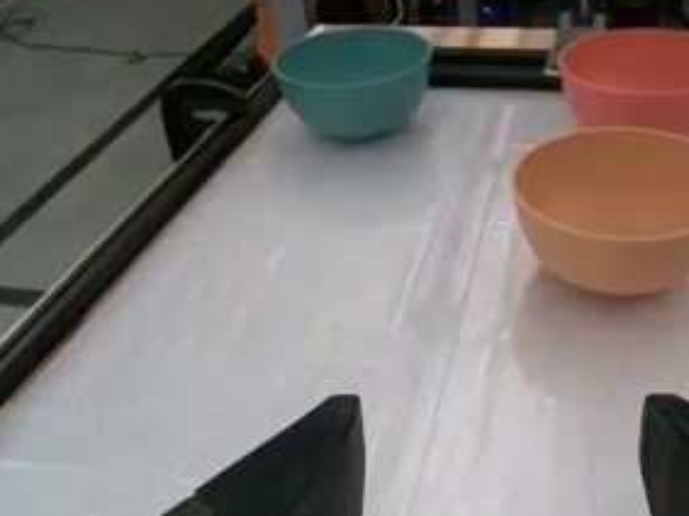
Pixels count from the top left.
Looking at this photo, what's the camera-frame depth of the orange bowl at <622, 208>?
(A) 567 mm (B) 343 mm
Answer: (A) 567 mm
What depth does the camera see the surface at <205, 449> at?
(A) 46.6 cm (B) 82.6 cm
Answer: (A) 46.6 cm
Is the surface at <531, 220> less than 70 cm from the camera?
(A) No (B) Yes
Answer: (B) Yes
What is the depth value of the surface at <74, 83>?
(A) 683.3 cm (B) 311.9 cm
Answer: (B) 311.9 cm
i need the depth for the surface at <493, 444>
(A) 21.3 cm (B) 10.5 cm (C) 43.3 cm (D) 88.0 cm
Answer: (C) 43.3 cm
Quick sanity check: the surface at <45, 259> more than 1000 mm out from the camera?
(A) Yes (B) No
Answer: (A) Yes
